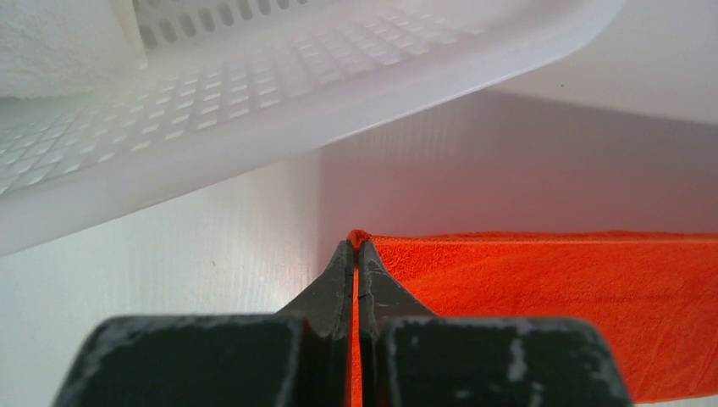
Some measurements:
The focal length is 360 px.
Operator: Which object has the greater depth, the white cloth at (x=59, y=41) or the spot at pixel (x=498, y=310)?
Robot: When the white cloth at (x=59, y=41) and the spot at pixel (x=498, y=310) are compared by camera distance, the farther is the spot at pixel (x=498, y=310).
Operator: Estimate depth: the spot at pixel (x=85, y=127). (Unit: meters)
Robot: The estimated depth of the spot at pixel (x=85, y=127) from the camera is 0.133m.
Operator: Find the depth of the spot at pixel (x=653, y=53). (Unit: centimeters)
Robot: Seen from the camera, the spot at pixel (x=653, y=53) lies at a depth of 23.7cm.
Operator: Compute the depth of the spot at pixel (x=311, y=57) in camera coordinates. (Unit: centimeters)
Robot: Seen from the camera, the spot at pixel (x=311, y=57) lies at a depth of 14.8cm.
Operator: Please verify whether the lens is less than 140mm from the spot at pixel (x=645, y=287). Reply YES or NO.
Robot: NO
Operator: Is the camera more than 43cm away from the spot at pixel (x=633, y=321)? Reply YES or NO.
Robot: NO
